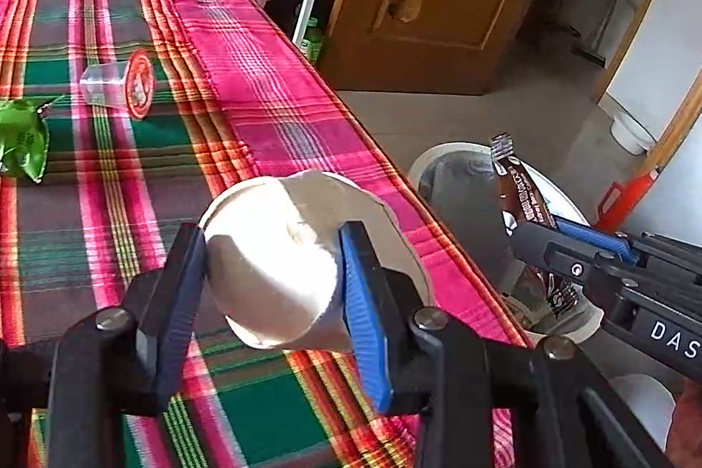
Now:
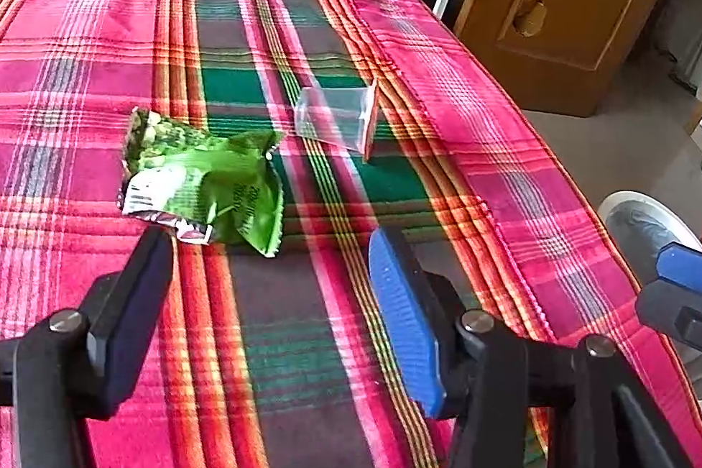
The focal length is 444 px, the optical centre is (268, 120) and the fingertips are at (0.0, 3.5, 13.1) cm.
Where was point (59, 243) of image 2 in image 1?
out of view
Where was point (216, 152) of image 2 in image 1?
[5, 110]
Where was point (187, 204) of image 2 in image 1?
out of view
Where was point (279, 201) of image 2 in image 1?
[46, 143]
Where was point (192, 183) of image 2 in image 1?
out of view
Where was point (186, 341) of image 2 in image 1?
out of view
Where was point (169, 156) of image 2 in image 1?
out of view
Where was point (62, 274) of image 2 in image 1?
out of view
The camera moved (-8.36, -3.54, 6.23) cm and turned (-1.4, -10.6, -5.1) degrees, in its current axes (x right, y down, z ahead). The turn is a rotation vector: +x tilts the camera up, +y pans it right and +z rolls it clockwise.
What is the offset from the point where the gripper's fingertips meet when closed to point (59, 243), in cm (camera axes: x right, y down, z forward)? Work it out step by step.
In image 1: out of view, so can't triangulate
Depth by eye ≈ 16.4 cm
Right of the camera ≈ -8.6 cm
Down from the camera ≈ 5.1 cm
From the fingertips = (right, down, depth) - fingertips = (-8.6, 5.1, 16.4) - (0.0, 3.5, 13.1) = (-8.6, 1.6, 3.3) cm
Would the fingertips close on that exact spot? no
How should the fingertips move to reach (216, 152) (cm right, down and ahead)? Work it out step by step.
In image 1: (5, 110)
Lens distortion: too large to triangulate
Depth by eye ≈ 18.0 cm
Right of the camera = (x - centre x) * depth / focal length = (216 - 268) * 18.0 / 444 = -2.1 cm
Down from the camera = (y - centre y) * depth / focal length = (152 - 120) * 18.0 / 444 = 1.3 cm
From the fingertips = (right, down, depth) - fingertips = (-2.1, 1.3, 18.0) - (0.0, 3.5, 13.1) = (-2.1, -2.2, 4.9) cm
Would the fingertips close on that exact spot? no
